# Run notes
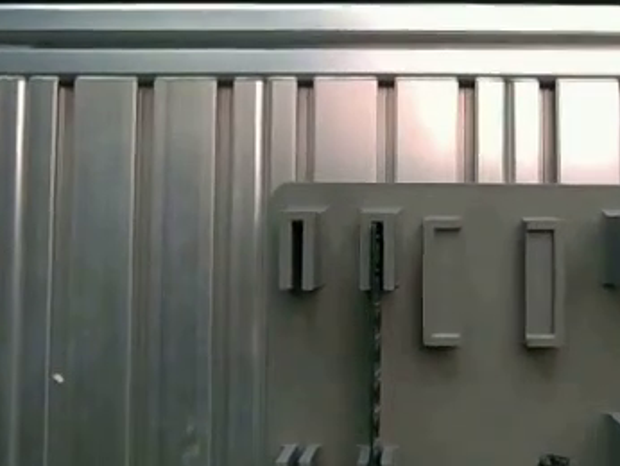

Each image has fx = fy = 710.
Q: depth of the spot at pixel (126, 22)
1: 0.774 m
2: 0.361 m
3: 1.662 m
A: 2
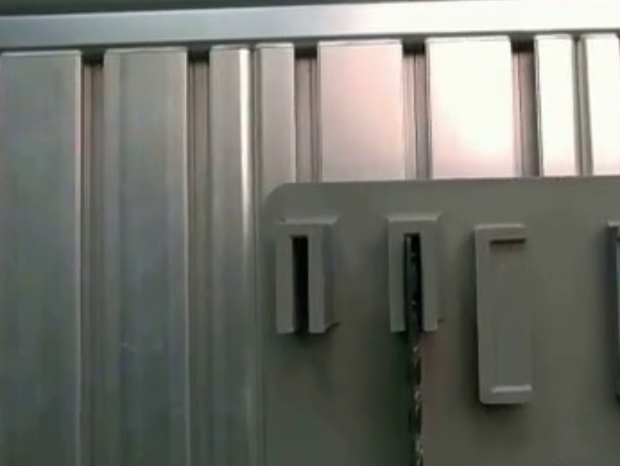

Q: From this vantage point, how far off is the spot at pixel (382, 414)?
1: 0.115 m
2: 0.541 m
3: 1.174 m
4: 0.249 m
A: 4
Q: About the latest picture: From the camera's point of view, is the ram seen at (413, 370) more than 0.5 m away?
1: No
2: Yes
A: 1
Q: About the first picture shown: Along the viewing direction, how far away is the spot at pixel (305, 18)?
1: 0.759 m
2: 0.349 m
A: 2
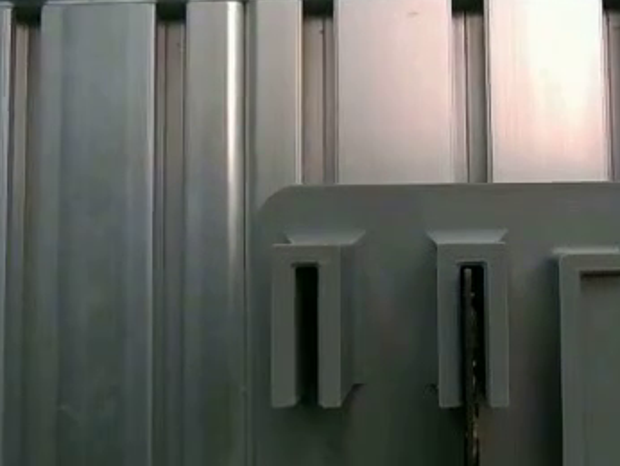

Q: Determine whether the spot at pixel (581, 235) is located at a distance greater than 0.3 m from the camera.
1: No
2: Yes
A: 1
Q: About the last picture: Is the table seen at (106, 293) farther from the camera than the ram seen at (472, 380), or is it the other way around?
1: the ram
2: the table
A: 2
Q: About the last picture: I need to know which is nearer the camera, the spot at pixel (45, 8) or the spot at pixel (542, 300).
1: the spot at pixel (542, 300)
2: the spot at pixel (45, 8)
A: 1
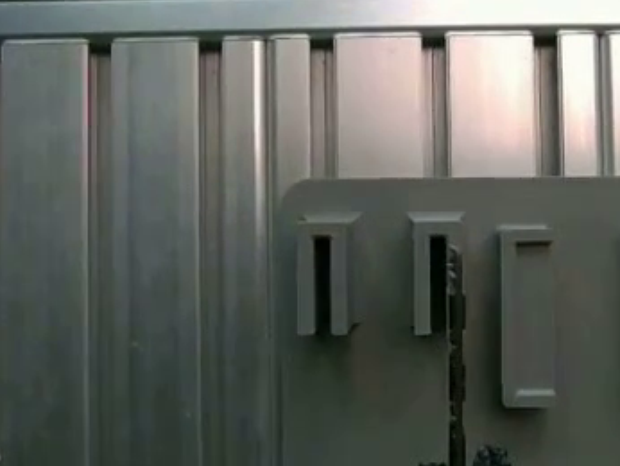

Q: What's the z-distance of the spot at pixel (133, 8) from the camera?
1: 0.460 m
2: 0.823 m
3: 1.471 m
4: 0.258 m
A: 4
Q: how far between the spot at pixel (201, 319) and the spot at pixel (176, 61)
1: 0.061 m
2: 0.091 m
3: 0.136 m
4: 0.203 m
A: 2
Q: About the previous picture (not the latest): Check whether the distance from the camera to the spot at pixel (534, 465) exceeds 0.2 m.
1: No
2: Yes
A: 1
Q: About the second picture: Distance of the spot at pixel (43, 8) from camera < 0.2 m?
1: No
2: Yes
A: 1
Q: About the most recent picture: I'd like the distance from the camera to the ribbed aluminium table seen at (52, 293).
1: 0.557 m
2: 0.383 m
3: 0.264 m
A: 3
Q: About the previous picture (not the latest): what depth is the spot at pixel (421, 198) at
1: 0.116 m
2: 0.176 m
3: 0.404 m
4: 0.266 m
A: 2
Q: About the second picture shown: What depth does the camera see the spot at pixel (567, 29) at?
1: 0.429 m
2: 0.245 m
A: 2
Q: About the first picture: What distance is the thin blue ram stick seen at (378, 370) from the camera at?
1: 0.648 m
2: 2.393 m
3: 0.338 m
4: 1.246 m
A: 3
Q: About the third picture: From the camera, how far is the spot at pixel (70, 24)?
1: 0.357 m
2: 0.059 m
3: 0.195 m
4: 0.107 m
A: 3
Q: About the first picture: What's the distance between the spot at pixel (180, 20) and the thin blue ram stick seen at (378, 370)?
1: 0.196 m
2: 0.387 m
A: 1
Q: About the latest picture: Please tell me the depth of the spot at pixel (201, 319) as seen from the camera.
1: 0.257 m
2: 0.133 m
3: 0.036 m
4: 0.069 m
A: 1
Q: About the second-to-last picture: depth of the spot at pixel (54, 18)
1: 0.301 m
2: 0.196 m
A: 2
